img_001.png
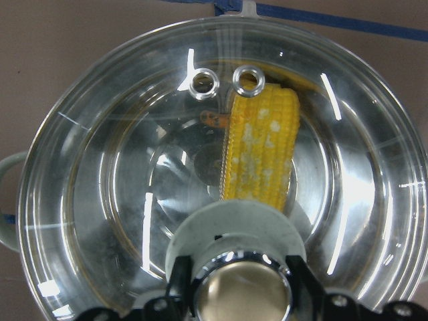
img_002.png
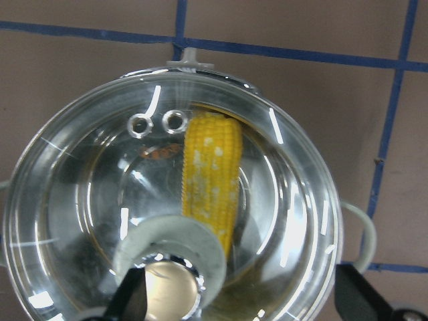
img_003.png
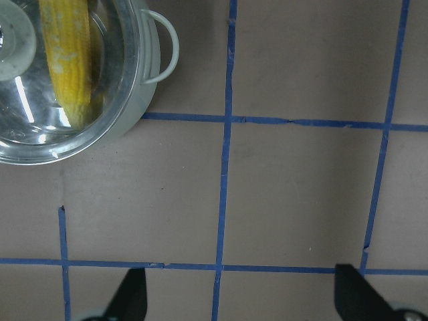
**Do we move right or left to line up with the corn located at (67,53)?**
left

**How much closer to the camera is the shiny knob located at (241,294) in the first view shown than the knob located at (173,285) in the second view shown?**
37 mm

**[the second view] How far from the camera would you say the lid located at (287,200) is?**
approximately 286 mm

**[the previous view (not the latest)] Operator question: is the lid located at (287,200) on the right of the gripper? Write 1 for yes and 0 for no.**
1

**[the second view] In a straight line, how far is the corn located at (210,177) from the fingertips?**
approximately 108 mm

